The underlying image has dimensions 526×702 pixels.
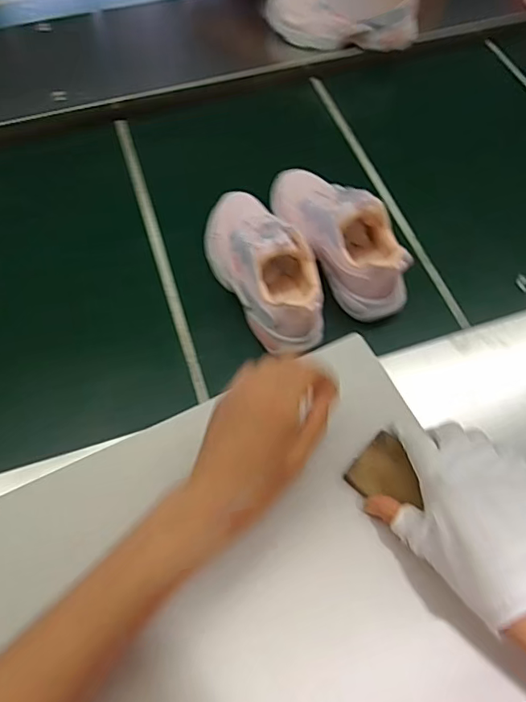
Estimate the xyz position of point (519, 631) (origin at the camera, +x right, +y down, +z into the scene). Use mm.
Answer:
(154, 168, 314)

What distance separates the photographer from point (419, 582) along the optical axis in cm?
37.3

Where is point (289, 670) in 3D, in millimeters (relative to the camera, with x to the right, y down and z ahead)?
(19, 223, 361)

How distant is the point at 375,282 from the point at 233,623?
0.346 meters

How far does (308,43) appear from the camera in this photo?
754mm

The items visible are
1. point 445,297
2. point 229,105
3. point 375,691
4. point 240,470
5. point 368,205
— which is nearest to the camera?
point 240,470

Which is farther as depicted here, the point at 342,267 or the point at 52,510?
the point at 342,267

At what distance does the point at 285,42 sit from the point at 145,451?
683mm

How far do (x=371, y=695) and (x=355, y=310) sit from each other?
0.362 meters

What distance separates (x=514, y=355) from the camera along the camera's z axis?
0.540 m

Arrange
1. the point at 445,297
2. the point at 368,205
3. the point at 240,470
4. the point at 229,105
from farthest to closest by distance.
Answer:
the point at 229,105 → the point at 445,297 → the point at 368,205 → the point at 240,470

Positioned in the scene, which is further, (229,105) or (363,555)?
(229,105)

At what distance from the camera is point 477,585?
0.318 meters

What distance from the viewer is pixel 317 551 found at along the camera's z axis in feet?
1.292

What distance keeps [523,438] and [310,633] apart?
27.9 cm

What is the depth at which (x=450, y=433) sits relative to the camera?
15.00 inches

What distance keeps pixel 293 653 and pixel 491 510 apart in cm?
17.1

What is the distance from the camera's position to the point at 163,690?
1.146ft

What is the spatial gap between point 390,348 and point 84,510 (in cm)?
35.0

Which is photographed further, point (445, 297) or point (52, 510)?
point (445, 297)

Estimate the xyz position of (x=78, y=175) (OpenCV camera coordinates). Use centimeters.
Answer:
(-27.1, -25.8, 71.7)

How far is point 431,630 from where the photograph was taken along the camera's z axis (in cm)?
36.4

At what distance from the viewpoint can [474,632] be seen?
1.178 feet
